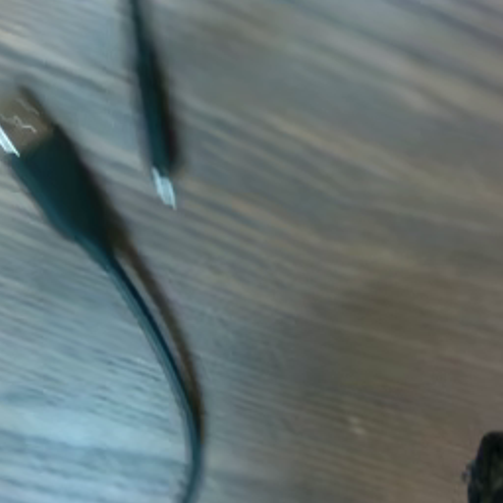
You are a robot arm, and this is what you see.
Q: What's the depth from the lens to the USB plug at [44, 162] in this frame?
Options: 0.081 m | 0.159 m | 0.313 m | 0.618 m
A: 0.159 m
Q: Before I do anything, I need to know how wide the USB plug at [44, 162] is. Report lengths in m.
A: 0.016 m
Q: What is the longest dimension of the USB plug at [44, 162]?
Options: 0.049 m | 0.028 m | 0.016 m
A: 0.049 m
